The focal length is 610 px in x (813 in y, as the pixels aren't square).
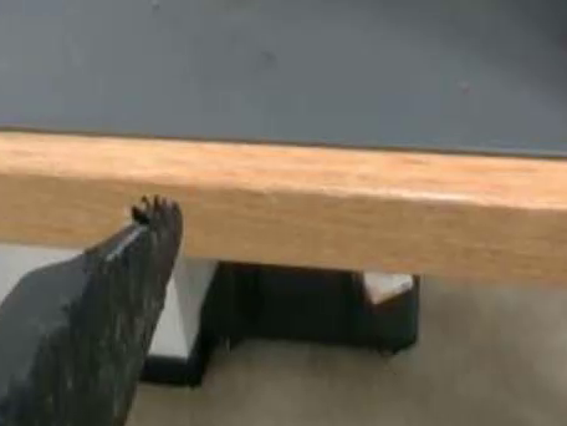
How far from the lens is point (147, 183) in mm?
215

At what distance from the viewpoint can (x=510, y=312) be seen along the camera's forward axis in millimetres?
1318

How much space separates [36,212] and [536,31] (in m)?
0.22

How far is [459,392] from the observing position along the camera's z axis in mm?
1185

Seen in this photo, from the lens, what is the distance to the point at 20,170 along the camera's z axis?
8.98 inches

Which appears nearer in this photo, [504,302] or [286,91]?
[286,91]

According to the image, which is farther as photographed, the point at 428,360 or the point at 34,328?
the point at 428,360

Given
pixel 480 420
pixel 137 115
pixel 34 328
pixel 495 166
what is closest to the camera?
pixel 34 328

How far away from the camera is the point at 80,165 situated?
8.83 inches

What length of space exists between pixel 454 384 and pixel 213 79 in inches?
41.80

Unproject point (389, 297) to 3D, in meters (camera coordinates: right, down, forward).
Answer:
(0.230, 0.135, 1.275)

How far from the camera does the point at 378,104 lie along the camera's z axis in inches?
9.17

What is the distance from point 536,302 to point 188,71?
124.8cm

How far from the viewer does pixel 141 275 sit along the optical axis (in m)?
0.12

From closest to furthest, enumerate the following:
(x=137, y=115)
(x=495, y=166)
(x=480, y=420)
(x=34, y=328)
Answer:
(x=34, y=328) < (x=495, y=166) < (x=137, y=115) < (x=480, y=420)

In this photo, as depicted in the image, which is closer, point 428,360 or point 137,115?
point 137,115

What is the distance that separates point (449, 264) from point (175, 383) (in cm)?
114.5

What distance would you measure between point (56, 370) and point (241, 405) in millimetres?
1183

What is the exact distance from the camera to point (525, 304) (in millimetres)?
1319

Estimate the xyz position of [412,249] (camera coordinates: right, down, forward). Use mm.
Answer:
(45, 9, 203)

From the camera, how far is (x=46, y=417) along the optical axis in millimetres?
89

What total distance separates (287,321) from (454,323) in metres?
0.37

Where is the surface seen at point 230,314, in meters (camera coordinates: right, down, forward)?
(-0.107, 0.164, 1.334)
